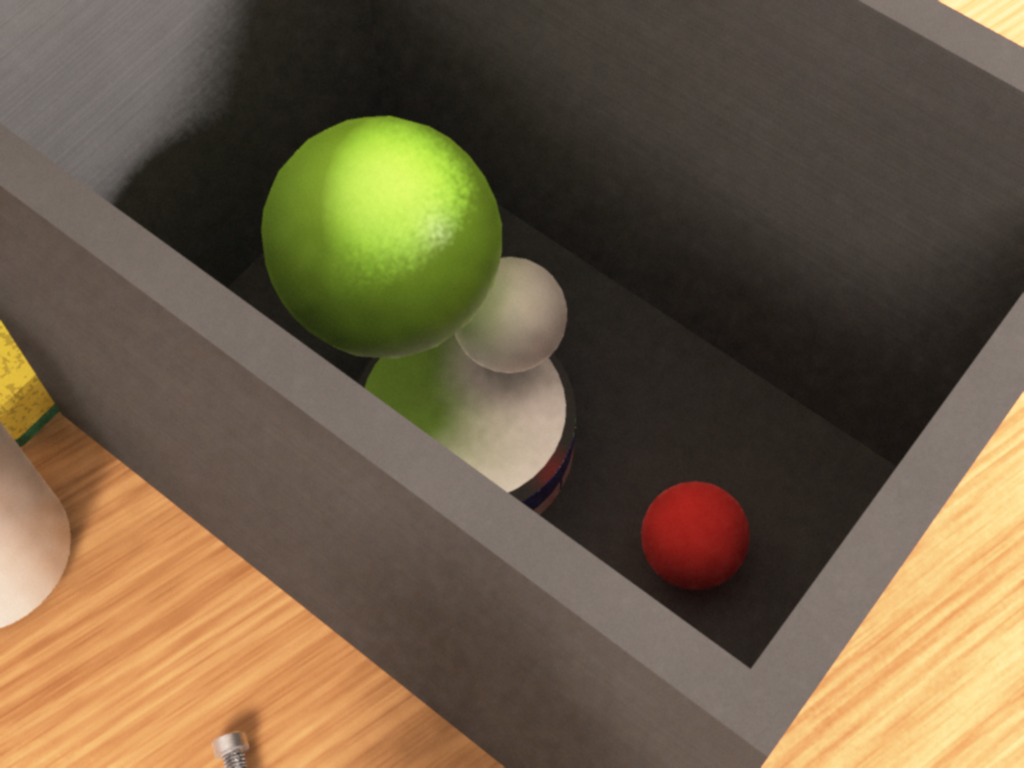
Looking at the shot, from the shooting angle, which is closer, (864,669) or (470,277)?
(470,277)

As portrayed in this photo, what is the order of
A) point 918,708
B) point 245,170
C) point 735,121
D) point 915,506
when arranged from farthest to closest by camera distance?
point 245,170 > point 918,708 > point 735,121 > point 915,506

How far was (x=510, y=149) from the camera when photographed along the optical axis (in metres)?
0.58

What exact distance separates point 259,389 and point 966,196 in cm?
21.6

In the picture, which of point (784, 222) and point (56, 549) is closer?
point (784, 222)

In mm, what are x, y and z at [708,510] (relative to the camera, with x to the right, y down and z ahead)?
(71, 45, 516)

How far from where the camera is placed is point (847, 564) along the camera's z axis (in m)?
0.32

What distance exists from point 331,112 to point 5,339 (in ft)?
0.52

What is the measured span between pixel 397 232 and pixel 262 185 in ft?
0.47

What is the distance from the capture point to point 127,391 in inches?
18.01

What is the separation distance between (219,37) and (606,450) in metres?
0.21

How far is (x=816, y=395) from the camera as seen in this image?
56.6cm

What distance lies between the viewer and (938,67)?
0.39 meters

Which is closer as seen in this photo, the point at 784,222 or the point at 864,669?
the point at 784,222

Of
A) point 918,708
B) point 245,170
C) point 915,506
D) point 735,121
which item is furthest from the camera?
point 245,170

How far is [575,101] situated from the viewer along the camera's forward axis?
523 millimetres

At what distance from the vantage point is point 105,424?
0.53 meters

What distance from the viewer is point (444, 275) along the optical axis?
46.5 centimetres

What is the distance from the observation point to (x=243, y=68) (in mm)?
522

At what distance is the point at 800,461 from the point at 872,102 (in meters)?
0.19

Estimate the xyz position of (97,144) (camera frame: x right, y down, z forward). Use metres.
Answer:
(-0.138, -0.079, 0.478)

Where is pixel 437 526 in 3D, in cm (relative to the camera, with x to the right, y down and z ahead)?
(-1.7, 3.3, 33.6)

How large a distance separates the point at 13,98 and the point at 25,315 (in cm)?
7.7
